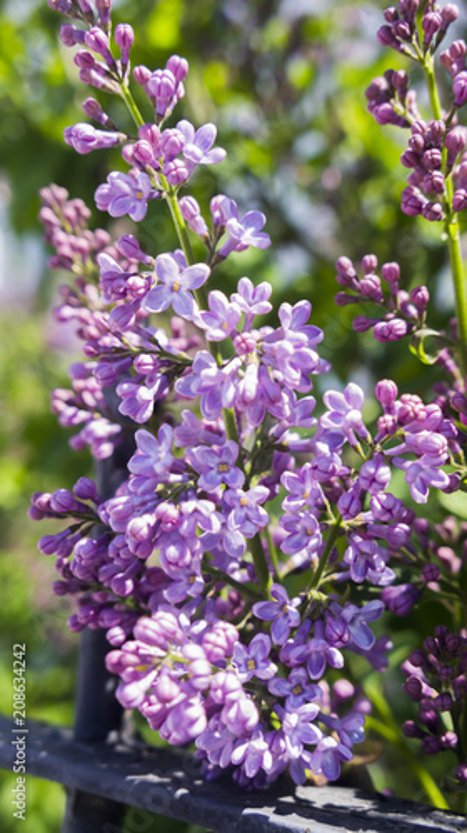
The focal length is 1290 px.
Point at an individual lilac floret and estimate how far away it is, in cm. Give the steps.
Location: (175, 287)
Endpoints: (155, 312), (195, 264)
Size in the image = √((195 - 155)² + (312 - 264)²) = 62 px
Physical size ≈ 1.5 cm
Distance = focal length × physical size / size in the image = 1290 × 1.5 / 62 = 31.2 cm
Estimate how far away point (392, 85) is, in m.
0.366
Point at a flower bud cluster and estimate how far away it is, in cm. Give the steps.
Location: (382, 297)
Endpoints: (336, 264), (419, 329)
Size in the image = √((419 - 336)² + (329 - 264)²) = 105 px
Physical size ≈ 2.9 cm
Distance = focal length × physical size / size in the image = 1290 × 2.9 / 105 = 35.6 cm
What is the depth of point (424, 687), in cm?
34.0
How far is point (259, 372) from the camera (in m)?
0.313
